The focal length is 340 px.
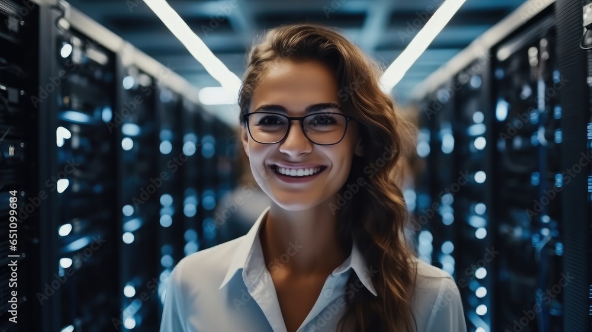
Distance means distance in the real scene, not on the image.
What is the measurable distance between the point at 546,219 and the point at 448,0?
4.94ft

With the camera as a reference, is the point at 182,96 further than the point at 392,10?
Yes

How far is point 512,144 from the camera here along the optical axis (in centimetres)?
271

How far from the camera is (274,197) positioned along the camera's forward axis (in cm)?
105

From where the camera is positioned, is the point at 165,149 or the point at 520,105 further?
the point at 165,149

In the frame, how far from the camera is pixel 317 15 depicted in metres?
3.52

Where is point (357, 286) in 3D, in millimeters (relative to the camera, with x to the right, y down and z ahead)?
(206, 401, 1128)

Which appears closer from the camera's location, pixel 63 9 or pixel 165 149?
pixel 63 9

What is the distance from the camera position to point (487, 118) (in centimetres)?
292

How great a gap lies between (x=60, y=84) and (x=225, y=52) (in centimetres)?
280

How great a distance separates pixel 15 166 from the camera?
1707mm

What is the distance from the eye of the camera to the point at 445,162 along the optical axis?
4066 millimetres

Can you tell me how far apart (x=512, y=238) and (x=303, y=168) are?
2440 millimetres

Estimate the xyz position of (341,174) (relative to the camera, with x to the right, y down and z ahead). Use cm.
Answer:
(15, 3, 107)

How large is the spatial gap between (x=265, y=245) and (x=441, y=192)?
3.48 metres

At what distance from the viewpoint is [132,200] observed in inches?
131

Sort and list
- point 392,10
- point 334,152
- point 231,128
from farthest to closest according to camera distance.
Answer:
point 231,128, point 392,10, point 334,152

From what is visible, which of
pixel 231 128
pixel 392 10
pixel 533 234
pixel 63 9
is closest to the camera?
pixel 63 9

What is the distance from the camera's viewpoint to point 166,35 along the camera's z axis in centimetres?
397

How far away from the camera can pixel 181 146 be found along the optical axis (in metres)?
4.59

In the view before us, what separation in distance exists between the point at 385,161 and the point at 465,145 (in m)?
2.92

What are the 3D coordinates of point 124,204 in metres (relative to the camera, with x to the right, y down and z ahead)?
(-1.47, 0.33, 2.91)

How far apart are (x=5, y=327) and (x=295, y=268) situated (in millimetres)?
1496
